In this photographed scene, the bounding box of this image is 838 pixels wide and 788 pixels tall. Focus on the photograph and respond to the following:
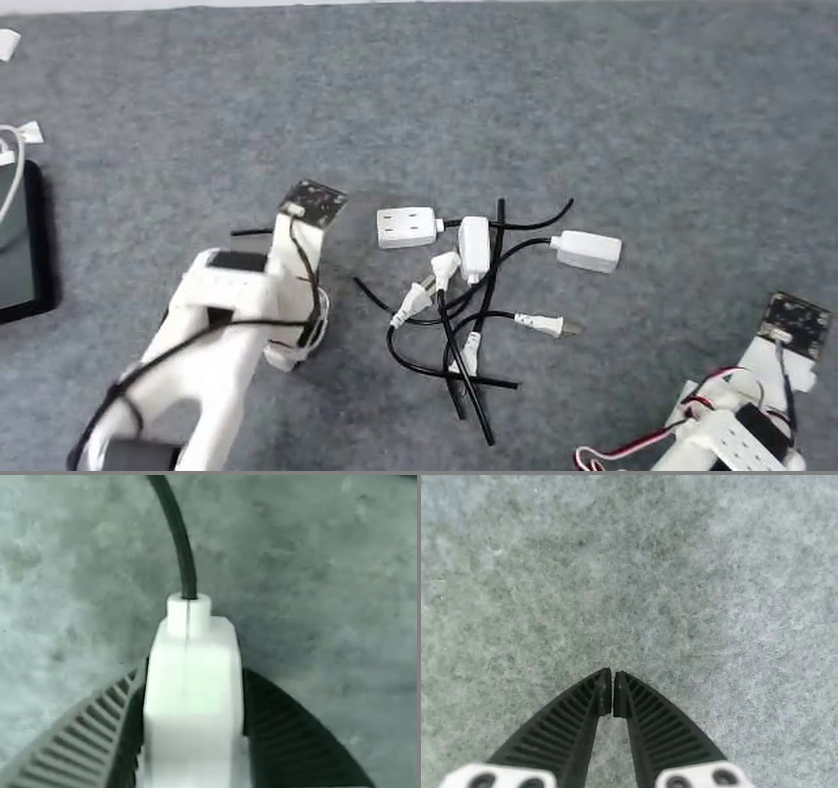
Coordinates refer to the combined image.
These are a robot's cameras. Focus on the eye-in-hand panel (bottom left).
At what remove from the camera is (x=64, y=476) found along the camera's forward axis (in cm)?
12.4

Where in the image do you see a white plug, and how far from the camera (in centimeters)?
(187, 742), 11.0 centimeters

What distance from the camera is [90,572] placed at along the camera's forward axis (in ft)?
0.436

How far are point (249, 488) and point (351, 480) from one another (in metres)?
0.028

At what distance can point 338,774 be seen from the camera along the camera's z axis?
0.293 ft

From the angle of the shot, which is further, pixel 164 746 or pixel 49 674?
pixel 49 674

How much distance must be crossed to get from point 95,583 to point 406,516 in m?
0.091

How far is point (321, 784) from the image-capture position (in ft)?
0.282

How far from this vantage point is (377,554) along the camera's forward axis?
13.2cm

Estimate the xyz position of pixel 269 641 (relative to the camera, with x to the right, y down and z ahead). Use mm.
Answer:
(19, 3, 141)

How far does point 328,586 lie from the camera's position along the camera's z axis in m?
0.135

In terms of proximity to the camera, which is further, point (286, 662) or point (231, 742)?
point (286, 662)

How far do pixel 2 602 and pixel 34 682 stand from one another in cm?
2.6

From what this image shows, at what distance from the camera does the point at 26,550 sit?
131 millimetres

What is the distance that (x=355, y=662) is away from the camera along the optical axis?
142 millimetres

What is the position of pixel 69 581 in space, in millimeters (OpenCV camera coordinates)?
(-41, -15, 134)
